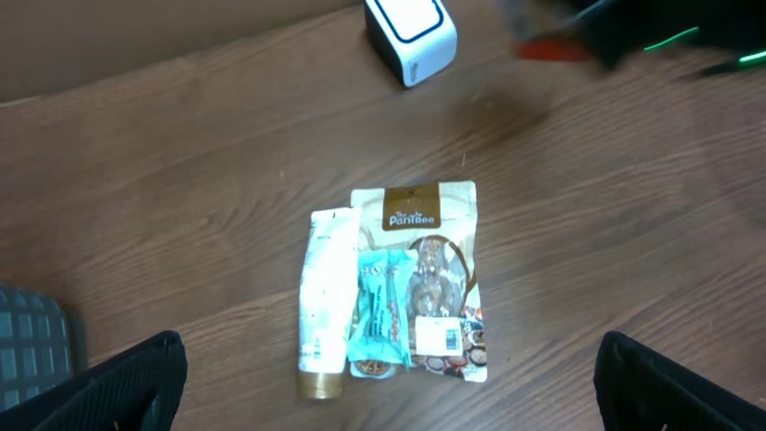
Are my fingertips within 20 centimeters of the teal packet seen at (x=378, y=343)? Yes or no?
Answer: No
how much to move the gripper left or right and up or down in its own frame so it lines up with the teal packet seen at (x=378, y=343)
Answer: Left: 0.6 centimeters / down: 23.6 centimeters
